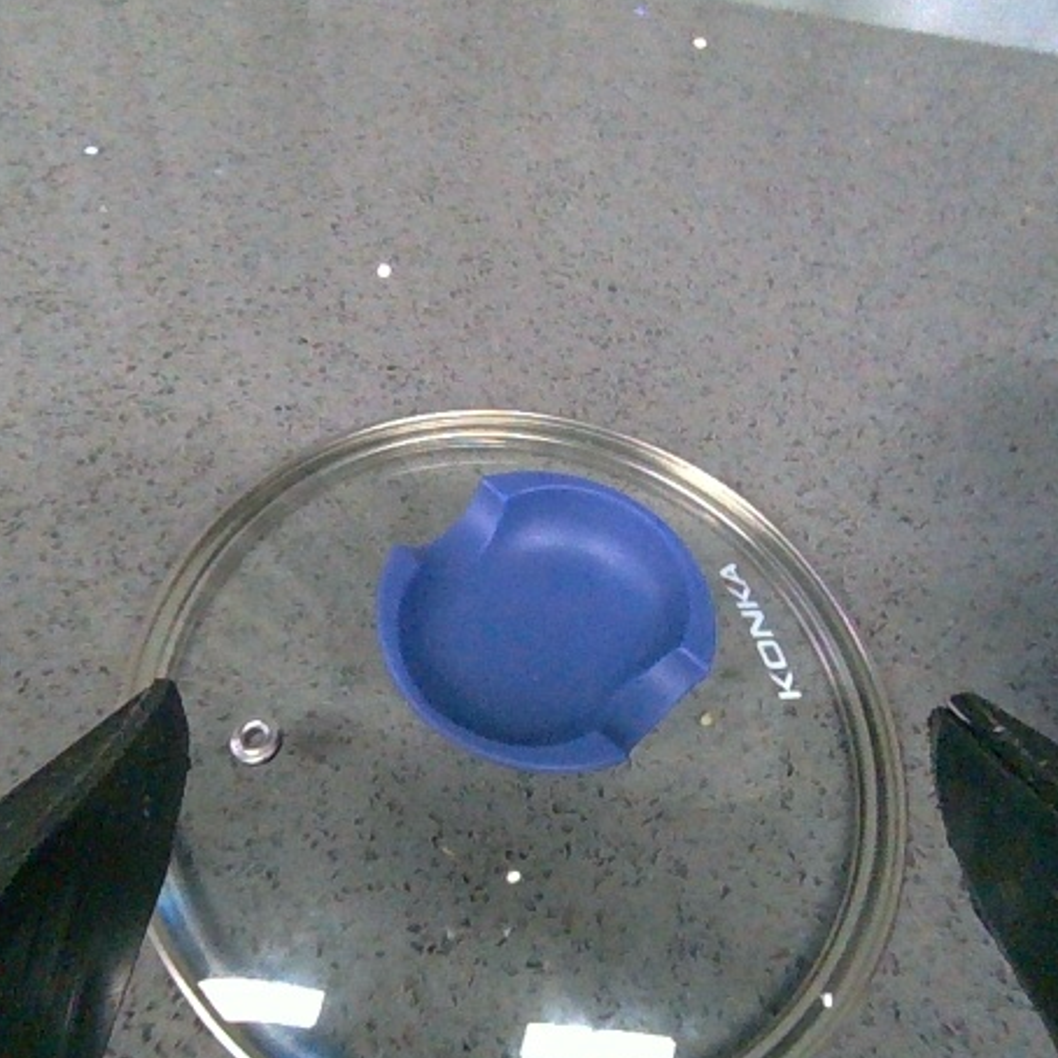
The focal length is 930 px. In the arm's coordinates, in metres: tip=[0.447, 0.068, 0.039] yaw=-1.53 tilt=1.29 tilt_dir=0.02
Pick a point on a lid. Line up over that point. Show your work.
Lid: at (385, 898)
Where the gripper would land: (451, 1000)
Gap right in the image ≈ -0.013 m
Gap up in the image ≈ 0.018 m
Image right, in the arm's axes = (cos(yaw), sin(yaw)) = (cos(-1.53), sin(-1.53)) = (0.041, -0.999)
Image up, in the arm's axes = (-sin(yaw), cos(yaw)) = (0.999, 0.041)
Move = gap right × image right + gap up × image up = -0.013 × (0.041, -0.999) + 0.018 × (0.999, 0.041) = (0.017, 0.014) m
Target = tip + move = (0.447, 0.068) + (0.017, 0.014) = (0.464, 0.082) m
Distance to move = √(0.017² + 0.014²) = 0.022 m
Lined up already (within 0.02 m)? 0.022 ≥ 0.02, so no
